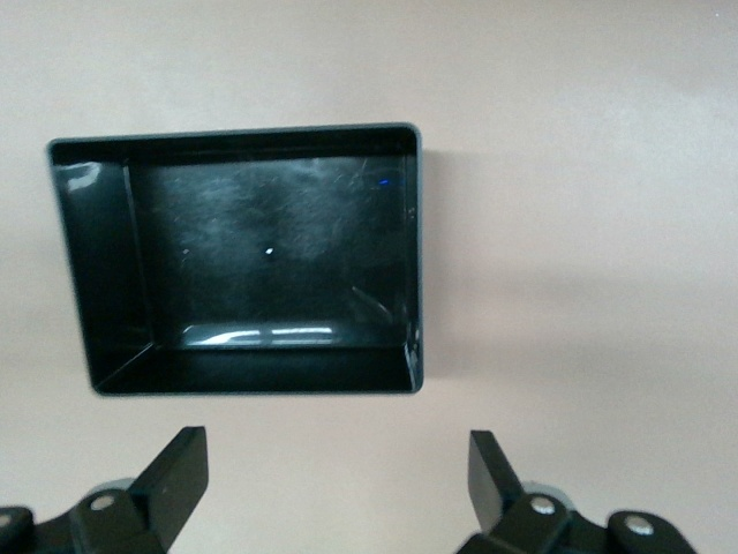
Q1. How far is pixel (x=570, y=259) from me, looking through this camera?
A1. about 0.48 m

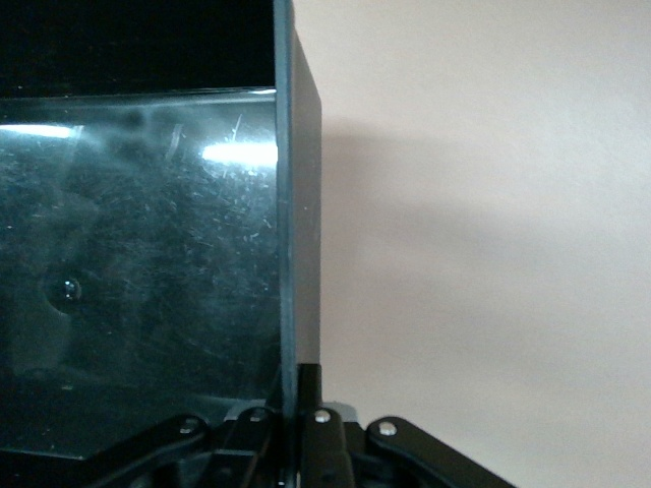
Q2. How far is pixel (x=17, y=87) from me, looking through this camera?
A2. about 0.19 m

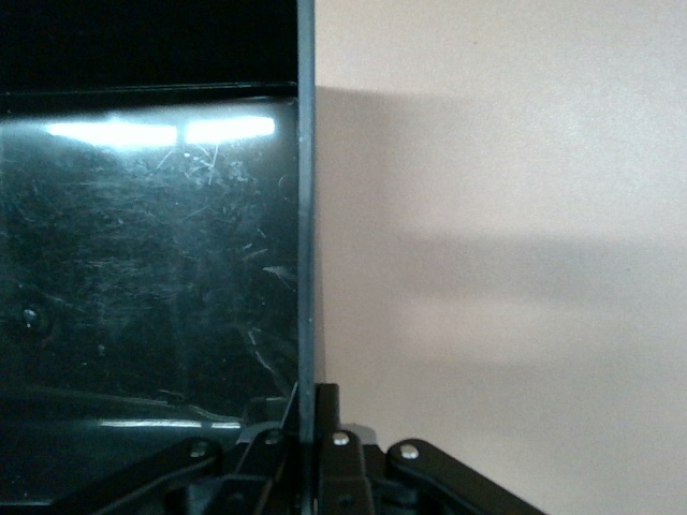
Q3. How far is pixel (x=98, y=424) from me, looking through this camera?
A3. about 0.22 m

